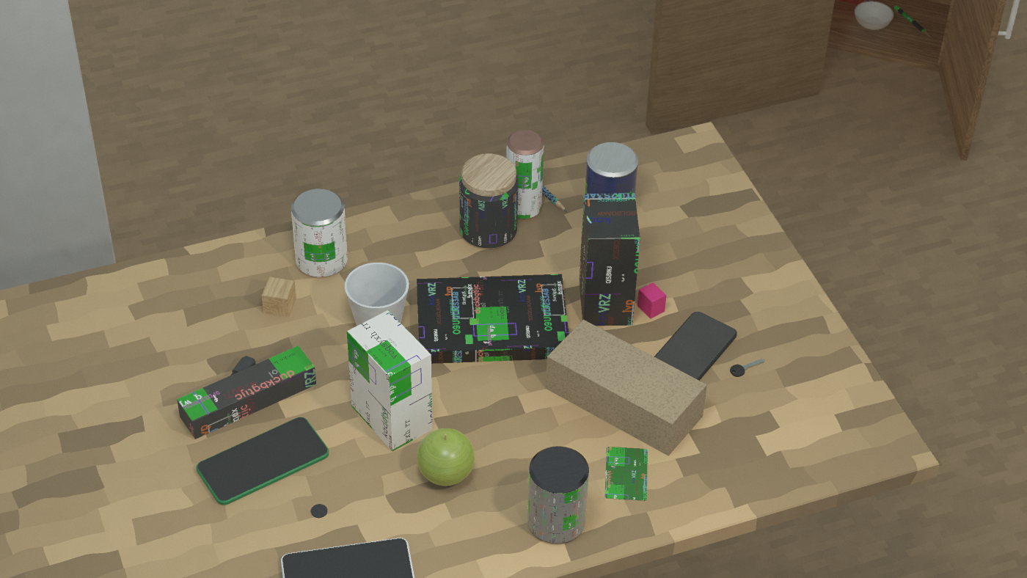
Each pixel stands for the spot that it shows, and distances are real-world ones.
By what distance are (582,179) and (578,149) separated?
3.962 feet

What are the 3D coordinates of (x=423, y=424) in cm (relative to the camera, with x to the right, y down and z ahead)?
(-11.8, 17.7, 255.3)

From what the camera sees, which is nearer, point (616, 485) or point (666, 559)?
point (616, 485)

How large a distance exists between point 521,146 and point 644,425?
1.549 ft

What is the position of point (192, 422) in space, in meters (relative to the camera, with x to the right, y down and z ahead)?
(-0.417, 0.173, 2.530)

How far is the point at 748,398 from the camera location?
103.23 inches

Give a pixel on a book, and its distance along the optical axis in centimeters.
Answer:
(491, 317), 268.6 centimeters

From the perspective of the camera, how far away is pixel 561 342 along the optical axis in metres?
2.598

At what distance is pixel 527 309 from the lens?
2699 millimetres

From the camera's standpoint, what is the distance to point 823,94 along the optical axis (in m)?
4.261

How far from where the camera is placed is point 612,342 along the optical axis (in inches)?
102.39

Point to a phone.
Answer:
(697, 345)

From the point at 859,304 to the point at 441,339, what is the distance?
1.396 metres

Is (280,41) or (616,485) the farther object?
(280,41)

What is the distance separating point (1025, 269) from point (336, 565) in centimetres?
197.1

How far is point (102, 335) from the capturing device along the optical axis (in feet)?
8.803

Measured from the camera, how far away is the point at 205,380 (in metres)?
2.629

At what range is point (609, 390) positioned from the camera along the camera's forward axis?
2542mm

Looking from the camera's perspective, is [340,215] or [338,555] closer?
[338,555]
